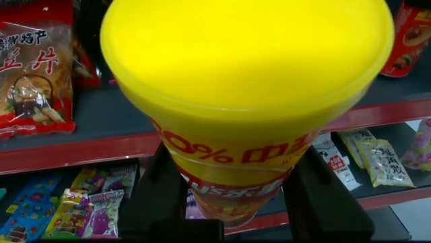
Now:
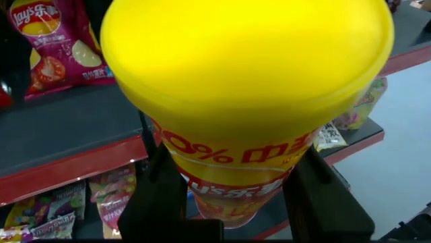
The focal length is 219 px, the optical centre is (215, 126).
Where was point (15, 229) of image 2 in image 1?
[78, 192]
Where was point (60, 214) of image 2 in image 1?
[112, 188]
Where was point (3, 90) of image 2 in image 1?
[96, 73]
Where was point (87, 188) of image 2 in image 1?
[137, 172]
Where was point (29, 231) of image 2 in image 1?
[87, 197]
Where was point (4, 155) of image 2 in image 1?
[89, 124]
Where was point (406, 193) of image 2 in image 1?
out of view
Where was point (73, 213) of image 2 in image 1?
[122, 190]
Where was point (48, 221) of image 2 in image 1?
[102, 191]
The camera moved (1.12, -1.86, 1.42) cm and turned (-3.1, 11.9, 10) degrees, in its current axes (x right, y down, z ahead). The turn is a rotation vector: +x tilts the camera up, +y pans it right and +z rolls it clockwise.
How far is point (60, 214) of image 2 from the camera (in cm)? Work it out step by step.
In image 1: (112, 188)
Lens distortion: small
With the camera's turn undone = (112, 188) rotated by (3.1, -11.9, -10) degrees = (66, 205)
Disparity in y = 205 - 214 = -9 px, too small to triangulate
Estimated depth: about 64.5 cm
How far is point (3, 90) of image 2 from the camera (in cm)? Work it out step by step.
In image 1: (96, 73)
Lens distortion: small
With the camera's turn undone = (96, 73) rotated by (3.1, -11.9, -10) degrees = (16, 81)
Disparity in x = 16 - 3 = 13 px
Pixels from centre = 16 - 215 = -199 px
Depth = (focal length * move right - pixels from centre * move ahead) / disparity = (219 * 1.12 - (-199) * 1.42) / 13 = (245.28 - (-282.58)) / 13 = 527.86 / 13 = 40.6 cm
